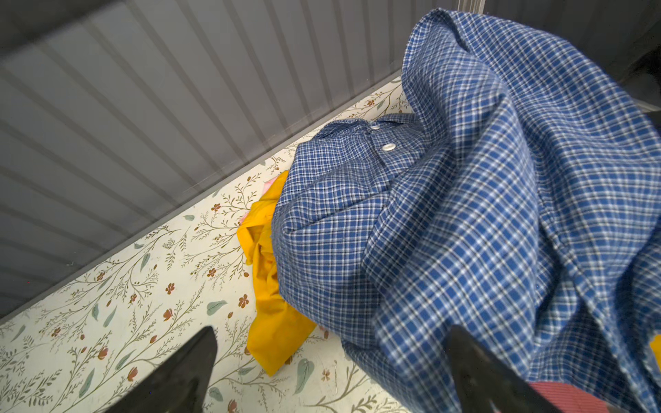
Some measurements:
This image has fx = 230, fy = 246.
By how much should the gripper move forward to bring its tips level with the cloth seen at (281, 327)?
12.6 centimetres
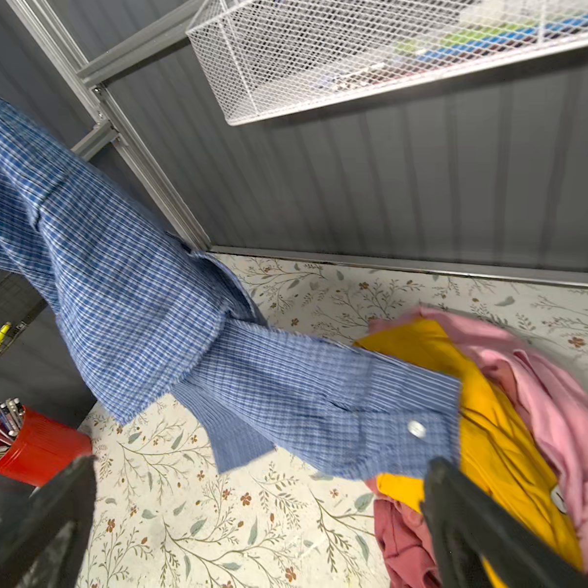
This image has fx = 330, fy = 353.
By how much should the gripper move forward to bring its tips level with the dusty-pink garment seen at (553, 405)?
18.5 centimetres
